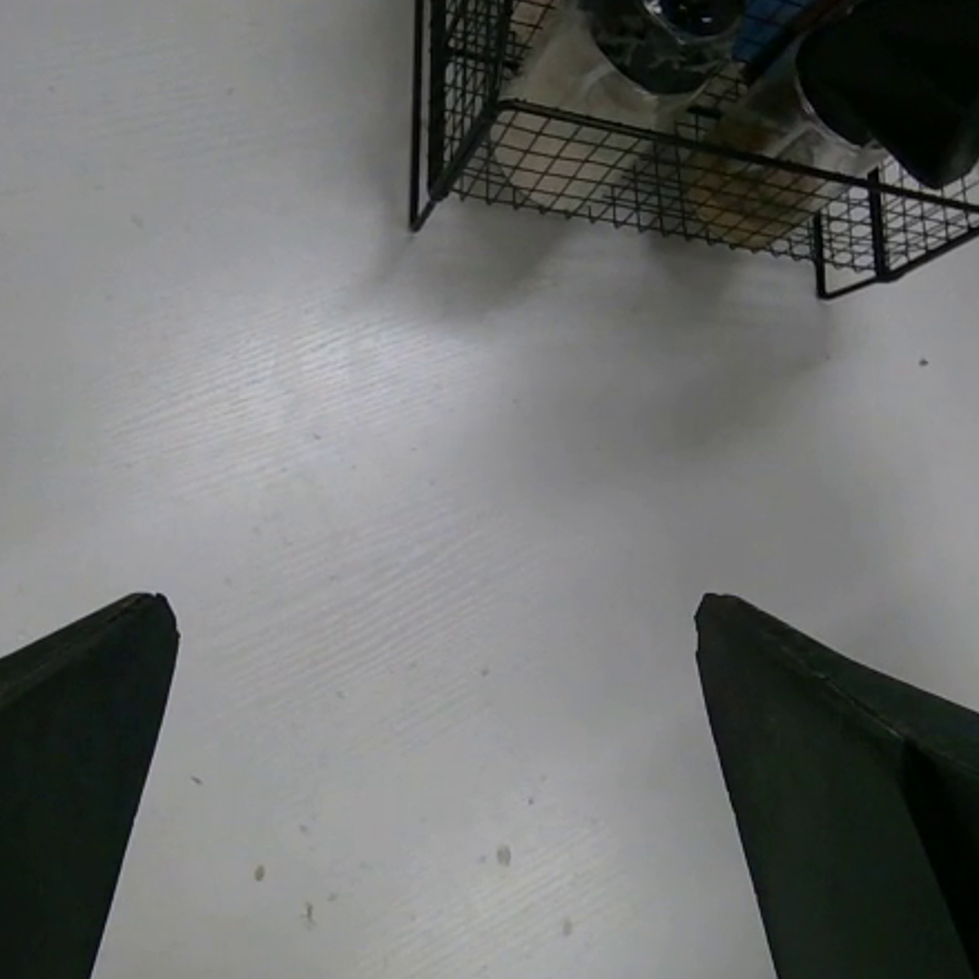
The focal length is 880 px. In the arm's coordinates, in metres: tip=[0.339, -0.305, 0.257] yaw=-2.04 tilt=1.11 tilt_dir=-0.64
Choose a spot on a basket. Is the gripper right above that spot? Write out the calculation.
Basket: at (641, 137)
Spot straight below the gripper: (275, 658)
Gap right in the picture ≈ 0.119 m
Gap up in the picture ≈ 0.194 m
Picture right, in the arm's axes = (cos(yaw), sin(yaw)) = (cos(-2.04), sin(-2.04)) = (-0.452, -0.892)
Picture up, in the arm's axes = (-sin(yaw), cos(yaw)) = (0.892, -0.452)
Move = gap right · picture right + gap up · picture up = 0.119 · (-0.452, -0.892) + 0.194 · (0.892, -0.452) = (0.119, -0.194) m
Target = tip + move = (0.339, -0.305) + (0.119, -0.194) = (0.458, -0.499) m
Length of the move = √(0.119² + (-0.194)²) = 0.228 m
Lined up (within 0.02 m)? 0.228 ≥ 0.02, so no
